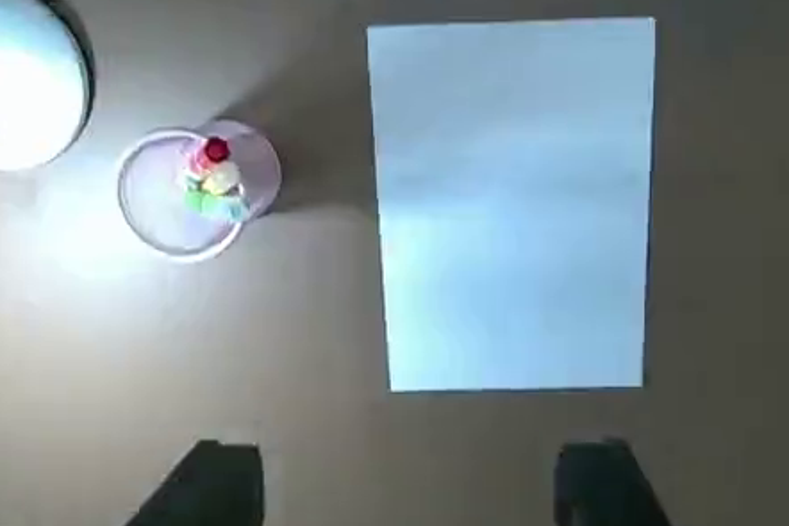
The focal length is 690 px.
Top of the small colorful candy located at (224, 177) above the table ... 0.12 meters
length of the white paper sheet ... 0.30 meters
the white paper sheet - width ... 0.21 meters
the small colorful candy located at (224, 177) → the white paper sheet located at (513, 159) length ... 0.22 meters
